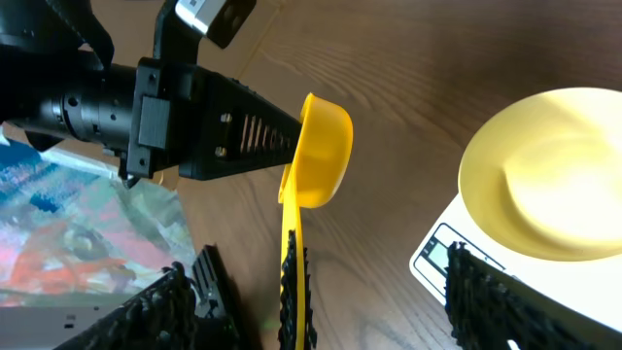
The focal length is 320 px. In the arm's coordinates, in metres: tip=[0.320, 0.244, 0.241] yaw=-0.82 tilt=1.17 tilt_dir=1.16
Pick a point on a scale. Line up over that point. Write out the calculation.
Scale: pixel (581, 283)
Spot straight below the gripper: (308, 289)
Offset right in the image ≈ 0.054 m
Offset up in the image ≈ 0.033 m
Image right, in the arm's axes = (cos(yaw), sin(yaw)) = (cos(-0.82), sin(-0.82)) = (0.682, -0.731)
Image up, in the arm's axes = (-sin(yaw), cos(yaw)) = (0.731, 0.682)
Move = offset right × image right + offset up × image up = 0.054 × (0.682, -0.731) + 0.033 × (0.731, 0.682) = (0.061, -0.017) m
Target = tip + move = (0.320, 0.244) + (0.061, -0.017) = (0.381, 0.227) m
Distance to move = √(0.061² + (-0.017)²) = 0.063 m
Lined up to begin with (within 0.02 m)? 0.063 ≥ 0.02, so no
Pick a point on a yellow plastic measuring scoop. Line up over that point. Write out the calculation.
Yellow plastic measuring scoop: pixel (314, 173)
Spot straight below the gripper: (308, 289)
Offset right in the image ≈ -0.029 m
Offset up in the image ≈ 0.071 m
Image right, in the arm's axes = (cos(yaw), sin(yaw)) = (cos(-0.82), sin(-0.82)) = (0.682, -0.731)
Image up, in the arm's axes = (-sin(yaw), cos(yaw)) = (0.731, 0.682)
Move = offset right × image right + offset up × image up = -0.029 × (0.682, -0.731) + 0.071 × (0.731, 0.682) = (0.032, 0.070) m
Target = tip + move = (0.320, 0.244) + (0.032, 0.070) = (0.352, 0.314) m
Distance to move = √(0.032² + 0.070²) = 0.077 m
Lined up to begin with (within 0.02 m)? 0.077 ≥ 0.02, so no
